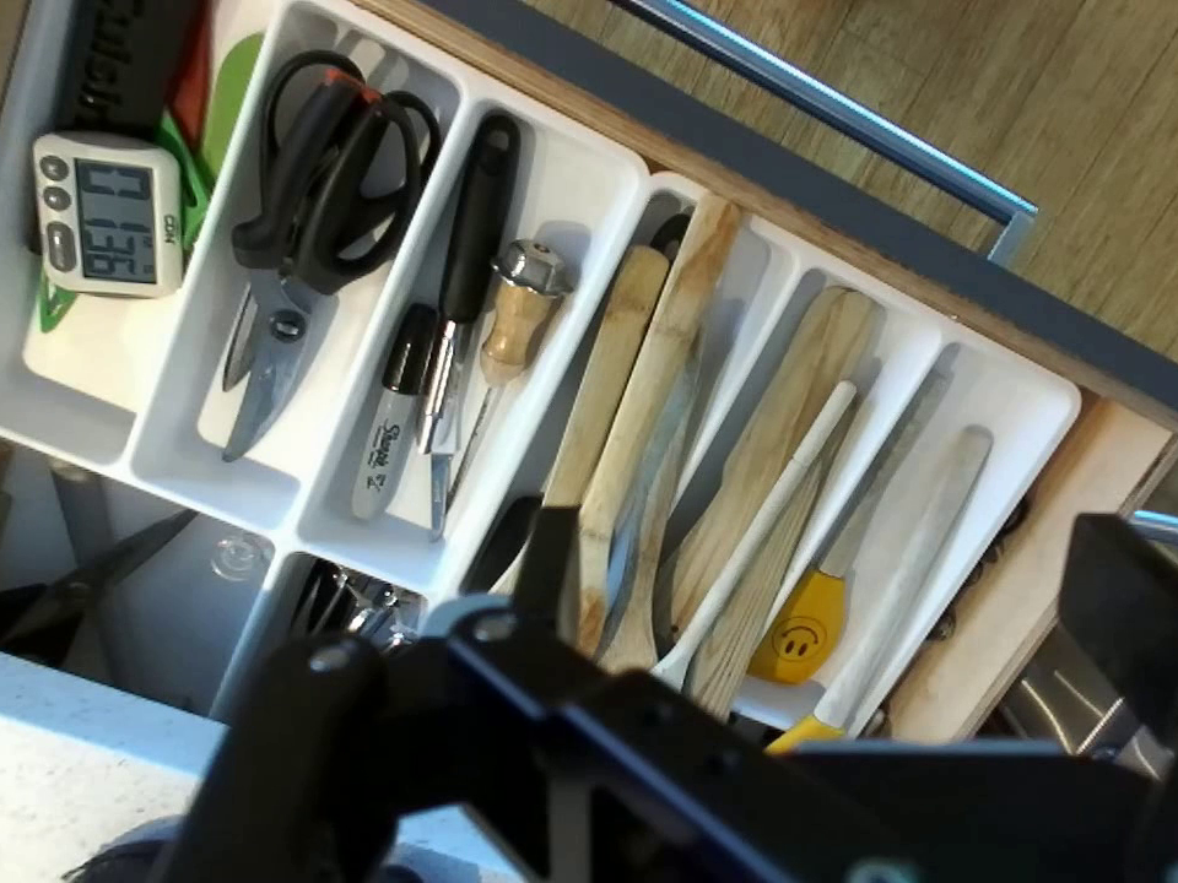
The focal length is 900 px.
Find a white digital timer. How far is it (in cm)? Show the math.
Position in the image: (109, 214)
Edges: (106, 134), (109, 296)
Apparent size = √((109 - 106)² + (296 - 134)²) = 162 px
Physical size ≈ 8.3 cm
Distance from the camera = focal length × physical size / apparent size = 900 × 8.3 / 162 = 46.1 cm
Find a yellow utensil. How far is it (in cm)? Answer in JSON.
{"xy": [799, 632], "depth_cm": 60.2}
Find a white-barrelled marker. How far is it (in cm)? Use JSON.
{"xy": [388, 423], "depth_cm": 52.4}
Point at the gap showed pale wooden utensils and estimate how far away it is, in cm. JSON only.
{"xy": [804, 393], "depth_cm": 52.8}
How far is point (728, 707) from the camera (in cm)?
56.6
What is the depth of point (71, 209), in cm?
45.0
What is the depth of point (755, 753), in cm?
8.7
